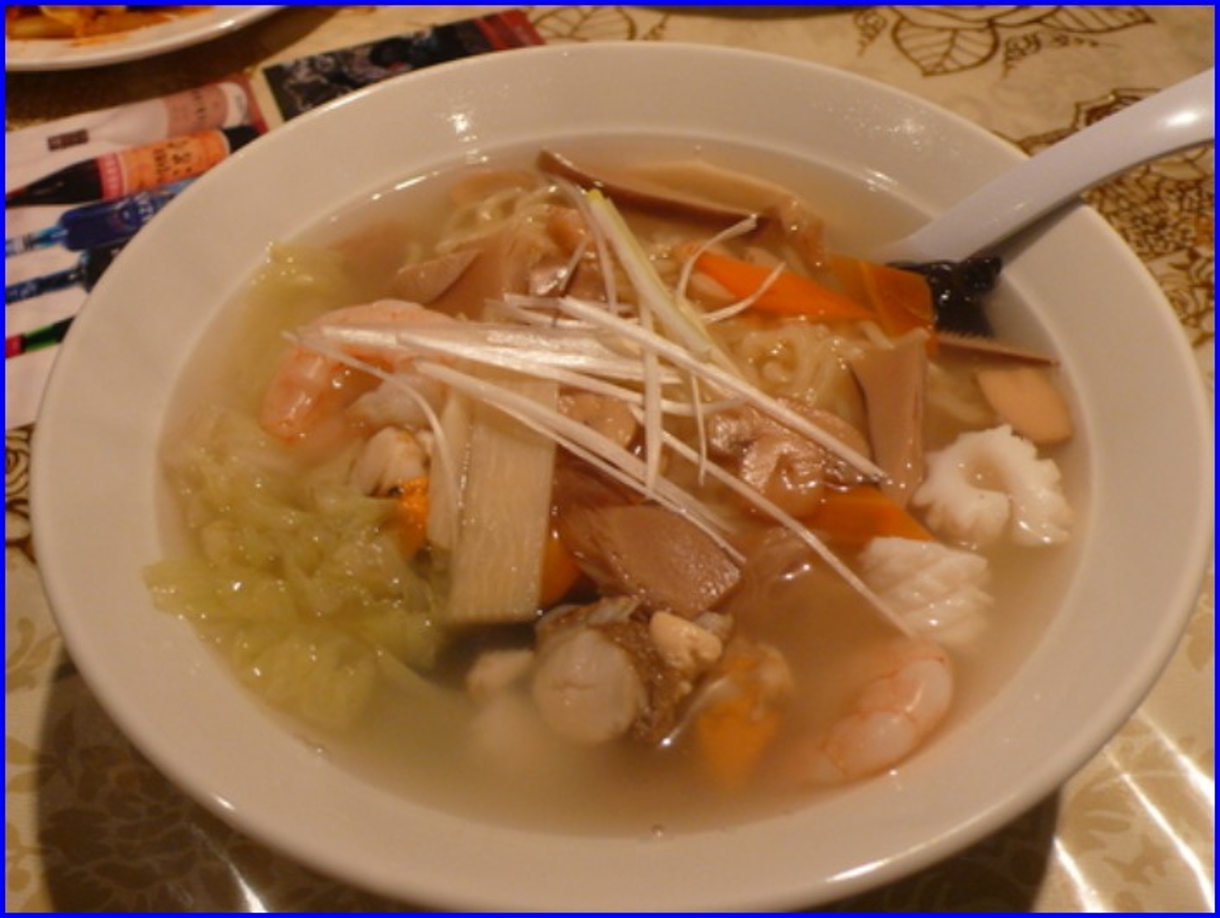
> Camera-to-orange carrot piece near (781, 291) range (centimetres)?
32.0 centimeters
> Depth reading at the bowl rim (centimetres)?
23.8 centimeters
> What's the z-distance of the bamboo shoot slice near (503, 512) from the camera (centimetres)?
28.0 centimeters
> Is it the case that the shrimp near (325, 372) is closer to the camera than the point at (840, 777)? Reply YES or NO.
NO
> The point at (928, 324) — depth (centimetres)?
31.8 centimeters
